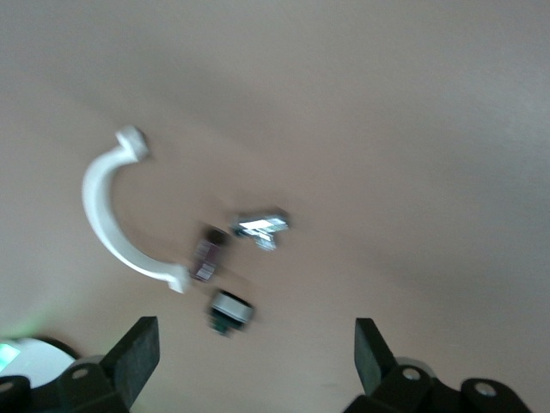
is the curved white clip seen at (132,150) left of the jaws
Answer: Yes
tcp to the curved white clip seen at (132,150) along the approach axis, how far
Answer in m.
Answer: ~0.190 m
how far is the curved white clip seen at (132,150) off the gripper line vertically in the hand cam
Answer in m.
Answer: 0.108 m up
